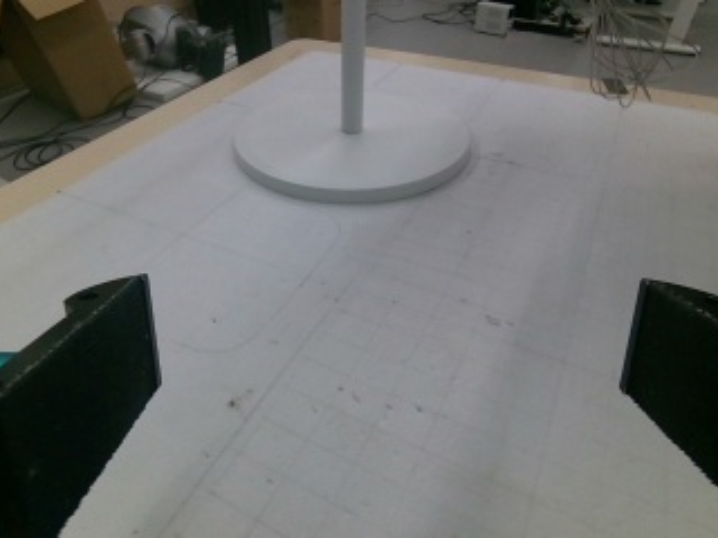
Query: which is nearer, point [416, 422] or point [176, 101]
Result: Point [416, 422]
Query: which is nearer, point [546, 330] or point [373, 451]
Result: Point [373, 451]
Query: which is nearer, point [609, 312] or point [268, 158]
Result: Point [609, 312]
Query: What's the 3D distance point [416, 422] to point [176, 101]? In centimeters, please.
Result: 44.7 cm
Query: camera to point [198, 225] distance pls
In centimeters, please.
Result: 34.4 cm
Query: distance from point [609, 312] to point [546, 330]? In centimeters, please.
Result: 4.3 cm
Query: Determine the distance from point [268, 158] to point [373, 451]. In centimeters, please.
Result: 26.4 cm
